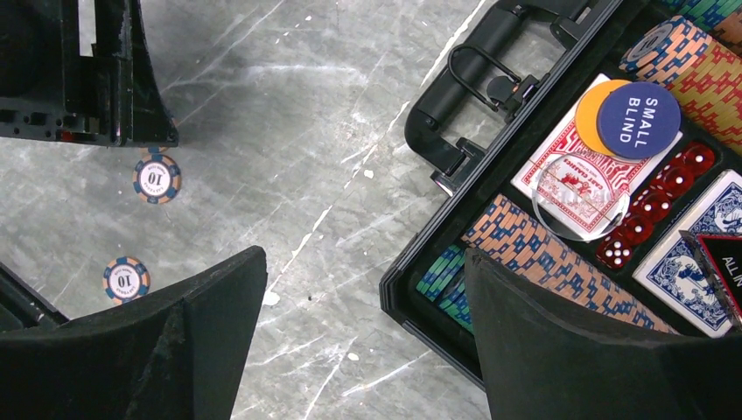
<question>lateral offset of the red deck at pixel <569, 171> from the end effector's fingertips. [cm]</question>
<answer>12.9 cm to the right</answer>
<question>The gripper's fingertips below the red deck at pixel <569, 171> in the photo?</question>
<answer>yes</answer>
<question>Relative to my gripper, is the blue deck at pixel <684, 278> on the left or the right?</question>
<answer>right</answer>
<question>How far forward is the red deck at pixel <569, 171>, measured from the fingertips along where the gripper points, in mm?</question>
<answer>94 mm</answer>
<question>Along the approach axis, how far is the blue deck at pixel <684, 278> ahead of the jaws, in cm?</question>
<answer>4.0 cm</answer>
